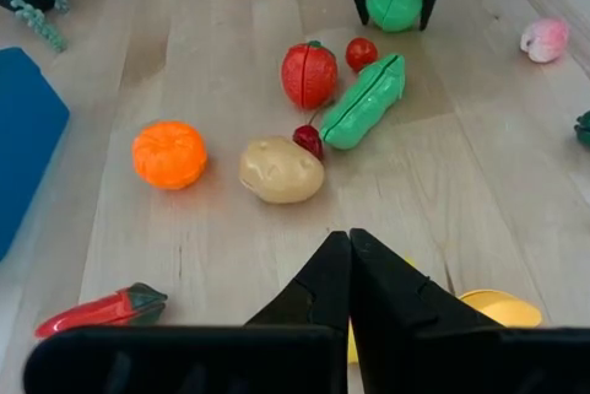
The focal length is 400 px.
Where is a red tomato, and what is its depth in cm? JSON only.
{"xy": [362, 50], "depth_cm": 31.0}
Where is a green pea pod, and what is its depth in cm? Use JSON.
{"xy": [373, 93], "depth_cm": 27.4}
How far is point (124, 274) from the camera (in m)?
0.270
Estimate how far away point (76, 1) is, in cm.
50.4
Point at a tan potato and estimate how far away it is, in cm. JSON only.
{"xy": [280, 171], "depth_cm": 24.8}
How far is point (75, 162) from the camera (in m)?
0.342
